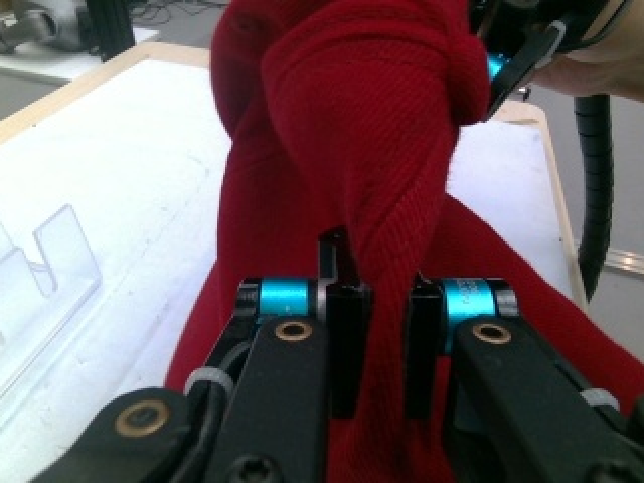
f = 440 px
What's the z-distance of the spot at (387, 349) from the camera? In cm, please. 8.4 centimetres.
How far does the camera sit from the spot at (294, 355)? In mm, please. Maybe 67 millimetres.
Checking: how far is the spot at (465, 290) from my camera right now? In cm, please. I'd estimate 8.5 centimetres.
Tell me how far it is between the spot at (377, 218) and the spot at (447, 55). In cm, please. They're about 3.9 centimetres apart.
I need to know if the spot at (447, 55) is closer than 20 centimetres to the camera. Yes
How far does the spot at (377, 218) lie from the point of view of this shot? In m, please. It's about 0.089 metres away.
